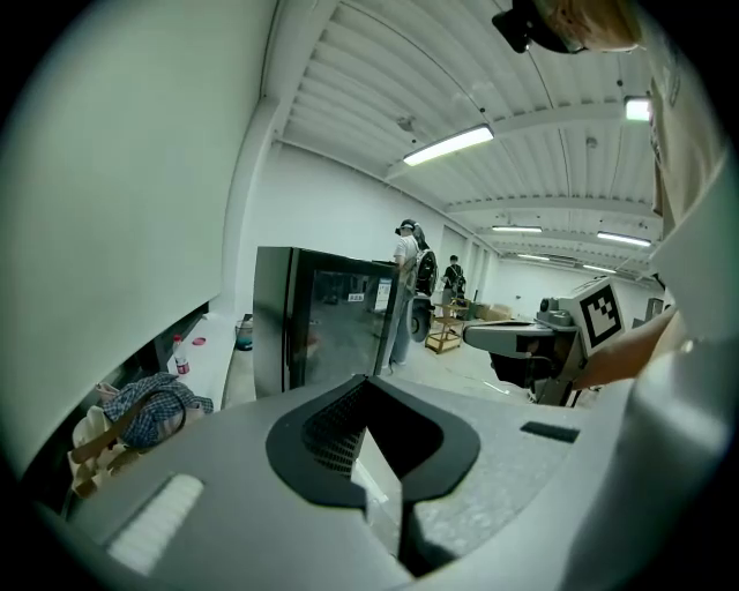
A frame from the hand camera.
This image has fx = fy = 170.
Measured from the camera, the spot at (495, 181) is 228.9 cm away.
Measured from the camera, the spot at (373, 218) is 312.9 cm away.
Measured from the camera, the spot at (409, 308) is 163.1 cm away.
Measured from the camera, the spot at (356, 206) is 289.8 cm away.
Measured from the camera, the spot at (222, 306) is 131.1 cm away.
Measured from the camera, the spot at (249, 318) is 223.9 cm away.
